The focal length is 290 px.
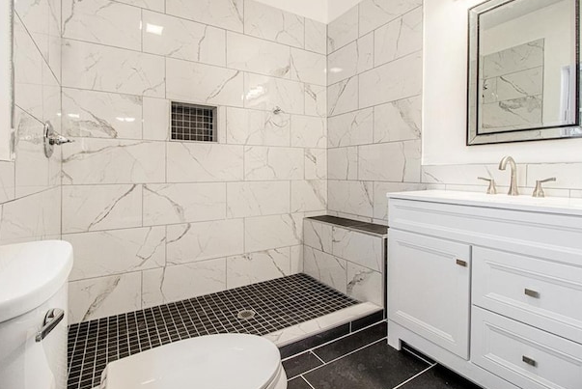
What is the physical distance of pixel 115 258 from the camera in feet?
6.79

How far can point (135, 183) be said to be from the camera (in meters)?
2.12

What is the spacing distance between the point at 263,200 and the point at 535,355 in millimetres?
2020

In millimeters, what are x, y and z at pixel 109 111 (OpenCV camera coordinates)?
(-1256, -576, 2010)

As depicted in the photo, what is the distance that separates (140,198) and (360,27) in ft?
7.71

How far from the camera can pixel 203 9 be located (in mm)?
2317

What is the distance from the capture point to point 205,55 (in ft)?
7.67

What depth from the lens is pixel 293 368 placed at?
160 cm

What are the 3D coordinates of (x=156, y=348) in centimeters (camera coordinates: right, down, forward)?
(-47, 53, 102)

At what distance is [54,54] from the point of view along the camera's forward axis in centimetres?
165

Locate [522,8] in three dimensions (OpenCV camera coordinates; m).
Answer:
(1.27, -1.02, 1.59)

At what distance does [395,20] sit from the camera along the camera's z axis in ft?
7.50

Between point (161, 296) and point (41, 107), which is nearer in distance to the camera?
point (41, 107)

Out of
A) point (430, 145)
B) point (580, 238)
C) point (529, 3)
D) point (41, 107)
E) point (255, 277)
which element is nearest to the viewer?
point (580, 238)

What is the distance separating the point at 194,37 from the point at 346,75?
1382mm

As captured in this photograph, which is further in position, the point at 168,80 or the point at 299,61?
the point at 299,61

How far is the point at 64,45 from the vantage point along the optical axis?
1.86 metres

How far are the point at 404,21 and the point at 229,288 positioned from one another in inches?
101

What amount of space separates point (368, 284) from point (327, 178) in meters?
1.20

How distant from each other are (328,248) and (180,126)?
1.61 m

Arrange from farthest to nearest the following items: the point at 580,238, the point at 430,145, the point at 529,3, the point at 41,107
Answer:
the point at 430,145 > the point at 529,3 > the point at 41,107 > the point at 580,238

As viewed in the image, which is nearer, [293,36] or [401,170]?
[401,170]

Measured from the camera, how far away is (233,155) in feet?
8.19
